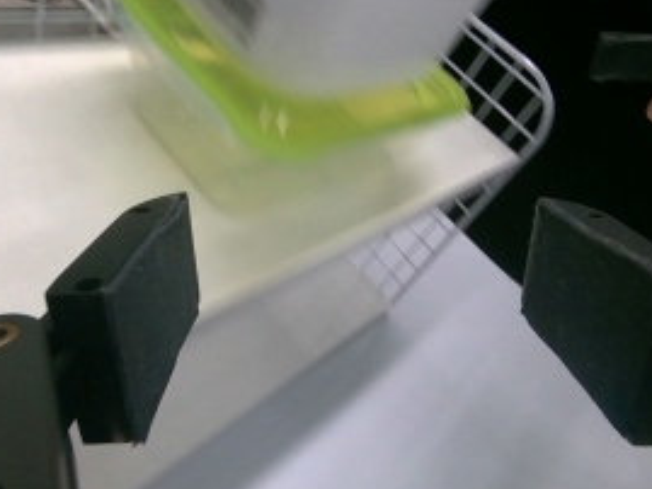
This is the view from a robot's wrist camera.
1. If I'm looking through this camera, how far away is the spot at (464, 378) in mm? Tell me briefly.
About 494 mm from the camera.
2. What distance separates the spot at (122, 306) from the camera in mm? Tell me briefly.
70 mm or so.
3. Tell me if the spot at (156, 68) is beyond 300 mm from the camera.
No.
4. Would you say the spot at (425, 182) lies more than 200 mm from where the camera is?
Yes.
5. please estimate depth for the spot at (6, 170)
Use mm. Tell me briefly.
Depth: 183 mm.
